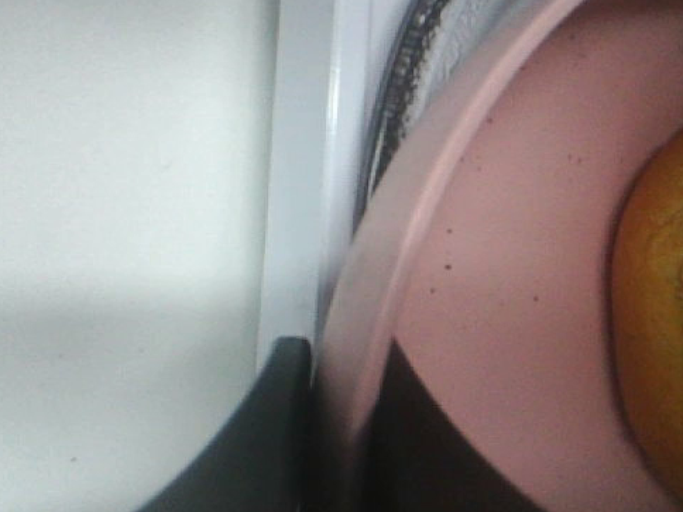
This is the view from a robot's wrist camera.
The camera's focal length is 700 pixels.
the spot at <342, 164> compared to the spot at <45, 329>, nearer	The spot at <342, 164>.
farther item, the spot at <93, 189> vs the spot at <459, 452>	The spot at <93, 189>.
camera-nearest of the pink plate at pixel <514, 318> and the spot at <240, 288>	The pink plate at pixel <514, 318>.
